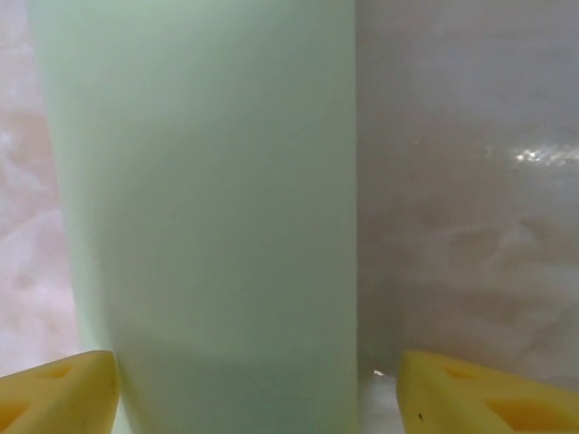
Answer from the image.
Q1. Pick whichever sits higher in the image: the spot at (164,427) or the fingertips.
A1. The fingertips are higher in the image.

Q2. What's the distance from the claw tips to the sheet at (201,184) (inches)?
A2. The distance from the fingertips to the sheet at (201,184) is 1.7 in.

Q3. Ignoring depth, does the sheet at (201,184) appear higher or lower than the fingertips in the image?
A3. In the image, the sheet at (201,184) appears higher than the fingertips.

